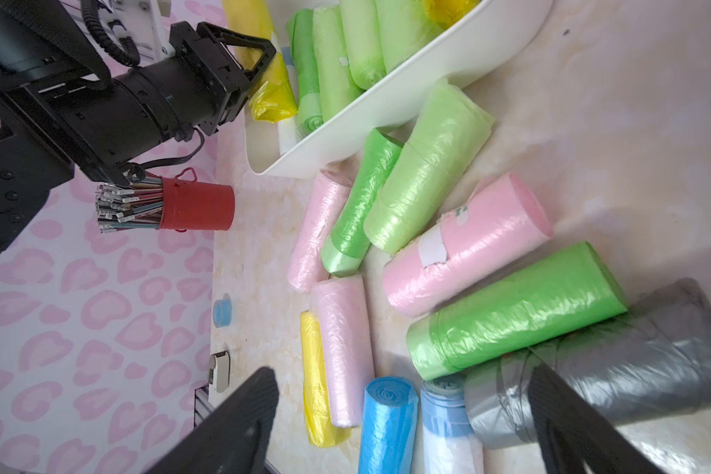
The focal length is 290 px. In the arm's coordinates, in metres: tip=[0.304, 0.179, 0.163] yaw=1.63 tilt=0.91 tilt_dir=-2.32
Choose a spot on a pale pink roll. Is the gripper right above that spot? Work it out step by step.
Pale pink roll: at (482, 235)
Where the gripper would land: (518, 328)
Error right in the picture ≈ -0.017 m
Error up in the picture ≈ 0.054 m
Picture right, in the arm's axes = (cos(yaw), sin(yaw)) = (cos(1.63), sin(1.63)) = (-0.059, 0.998)
Picture up, in the arm's axes = (-sin(yaw), cos(yaw)) = (-0.998, -0.059)
Move = error right * picture right + error up * picture up = -0.017 * (-0.059, 0.998) + 0.054 * (-0.998, -0.059) = (-0.053, -0.020) m
Goal = tip + move = (0.304, 0.179) + (-0.053, -0.020) = (0.251, 0.159) m
Distance to move = sqrt((-0.053)^2 + (-0.020)^2) = 0.057 m
Lined up (within 0.02 m)? 0.057 >= 0.02, so no
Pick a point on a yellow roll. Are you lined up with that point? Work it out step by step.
Yellow roll: at (326, 435)
Where the gripper would land: (518, 328)
Error right in the picture ≈ -0.205 m
Error up in the picture ≈ -0.130 m
Picture right, in the arm's axes = (cos(yaw), sin(yaw)) = (cos(1.63), sin(1.63)) = (-0.059, 0.998)
Picture up, in the arm's axes = (-sin(yaw), cos(yaw)) = (-0.998, -0.059)
Move = error right * picture right + error up * picture up = -0.205 * (-0.059, 0.998) + (-0.130) * (-0.998, -0.059) = (0.142, -0.197) m
Goal = tip + move = (0.304, 0.179) + (0.142, -0.197) = (0.446, -0.018) m
Distance to move = sqrt(0.142^2 + (-0.197)^2) = 0.243 m
Lined up (within 0.02 m)? 0.243 >= 0.02, so no
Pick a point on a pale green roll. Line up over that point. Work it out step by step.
Pale green roll: at (357, 32)
Where the gripper would land: (518, 328)
Error right in the picture ≈ -0.132 m
Error up in the picture ≈ 0.245 m
Picture right, in the arm's axes = (cos(yaw), sin(yaw)) = (cos(1.63), sin(1.63)) = (-0.059, 0.998)
Picture up, in the arm's axes = (-sin(yaw), cos(yaw)) = (-0.998, -0.059)
Move = error right * picture right + error up * picture up = -0.132 * (-0.059, 0.998) + 0.245 * (-0.998, -0.059) = (-0.237, -0.146) m
Goal = tip + move = (0.304, 0.179) + (-0.237, -0.146) = (0.067, 0.033) m
Distance to move = sqrt((-0.237)^2 + (-0.146)^2) = 0.278 m
Lined up already (within 0.02 m)? 0.278 >= 0.02, so no
